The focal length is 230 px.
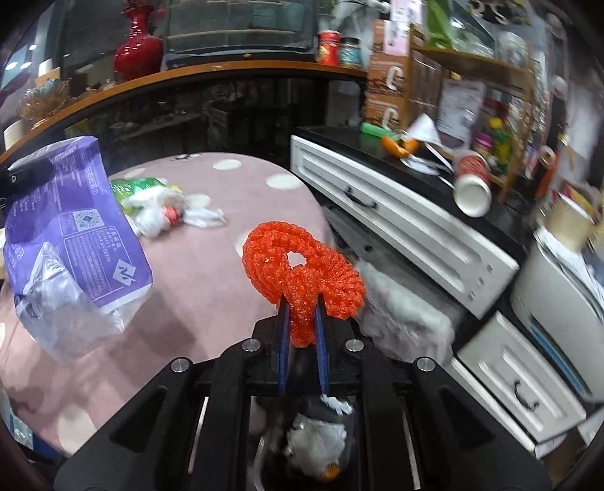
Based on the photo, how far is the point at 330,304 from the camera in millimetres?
116

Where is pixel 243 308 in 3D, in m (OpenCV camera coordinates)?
(-0.060, 0.063, 0.220)

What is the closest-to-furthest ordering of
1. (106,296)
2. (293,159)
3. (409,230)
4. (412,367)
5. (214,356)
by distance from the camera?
(412,367)
(106,296)
(214,356)
(409,230)
(293,159)

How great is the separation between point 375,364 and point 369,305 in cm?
57.6

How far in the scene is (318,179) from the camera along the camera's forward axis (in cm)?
72.0

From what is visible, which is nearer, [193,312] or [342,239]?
[193,312]

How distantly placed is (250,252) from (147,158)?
4.925ft

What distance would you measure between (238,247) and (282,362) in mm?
236

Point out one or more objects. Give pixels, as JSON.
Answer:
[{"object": "orange foam net", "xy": [298, 264]}]

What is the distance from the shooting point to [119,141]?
119.7cm

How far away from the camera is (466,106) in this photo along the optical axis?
0.405 meters

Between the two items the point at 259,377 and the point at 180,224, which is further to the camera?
the point at 180,224

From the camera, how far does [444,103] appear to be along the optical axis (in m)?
0.470

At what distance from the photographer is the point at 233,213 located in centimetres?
35.9

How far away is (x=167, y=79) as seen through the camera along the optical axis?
461 millimetres

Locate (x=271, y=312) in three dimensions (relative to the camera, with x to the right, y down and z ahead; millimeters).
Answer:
(-31, 66, 219)

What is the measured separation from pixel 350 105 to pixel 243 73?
64.5 centimetres

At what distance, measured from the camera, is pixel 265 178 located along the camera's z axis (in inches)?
18.44
